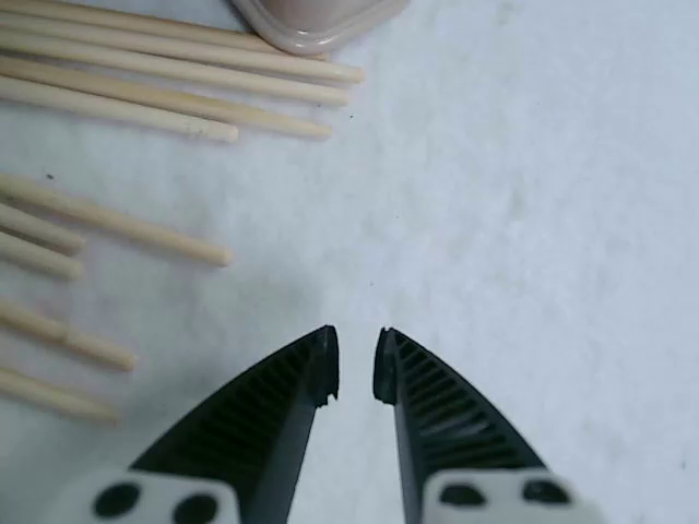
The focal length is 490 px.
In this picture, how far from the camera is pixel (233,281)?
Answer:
Roughly 0.199m
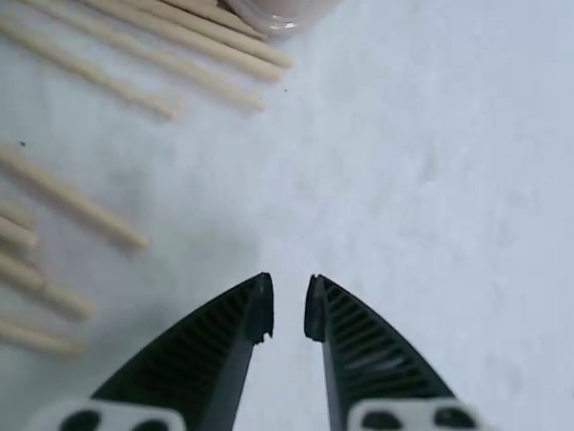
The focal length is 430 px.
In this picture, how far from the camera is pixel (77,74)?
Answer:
Roughly 0.156m
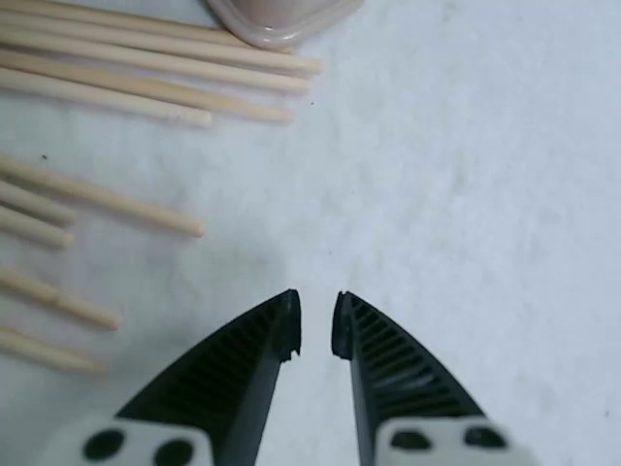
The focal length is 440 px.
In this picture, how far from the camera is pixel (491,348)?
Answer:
Roughly 0.240m
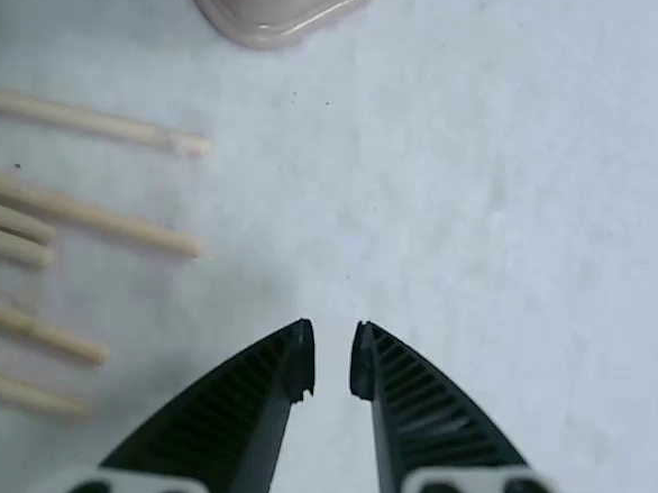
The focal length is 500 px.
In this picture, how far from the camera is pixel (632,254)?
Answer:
Roughly 0.269m
